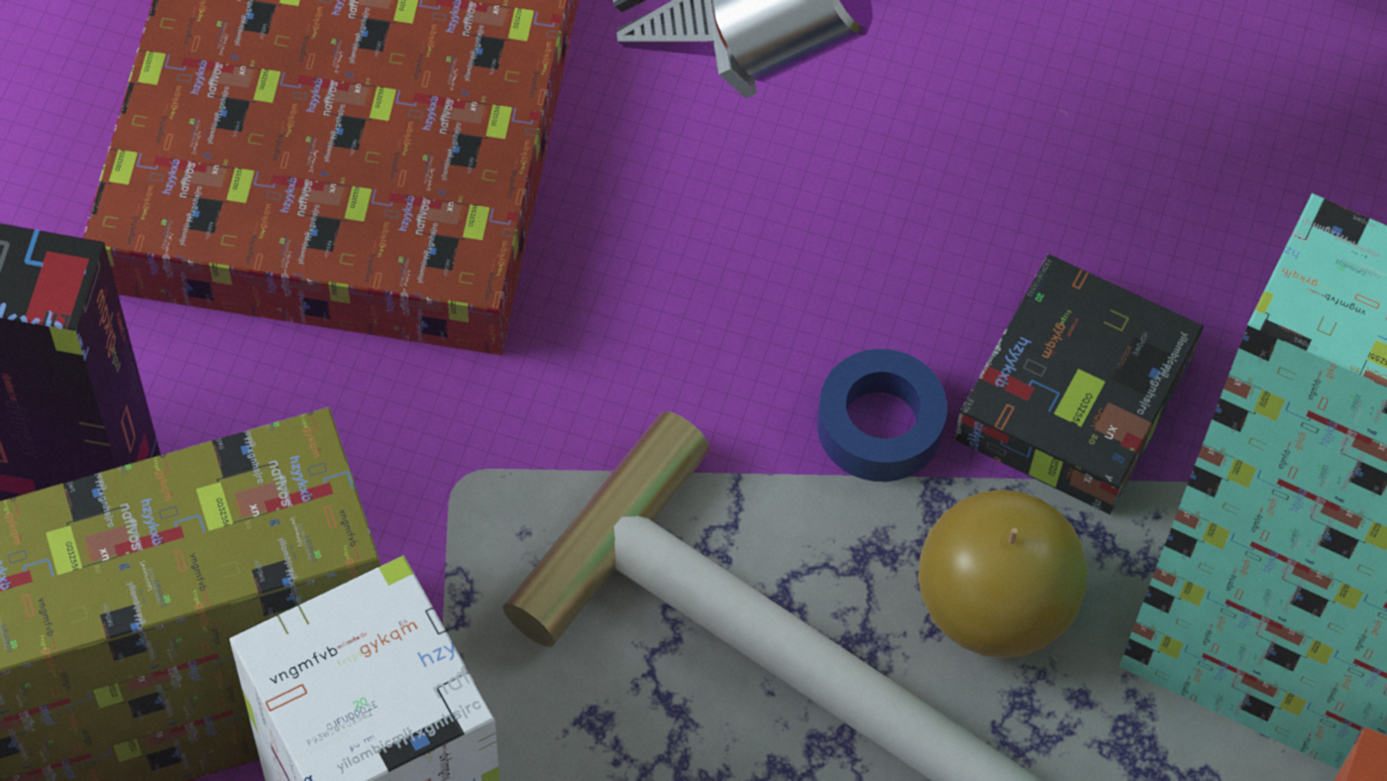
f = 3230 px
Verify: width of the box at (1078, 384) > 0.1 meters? no
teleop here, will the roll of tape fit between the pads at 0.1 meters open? yes
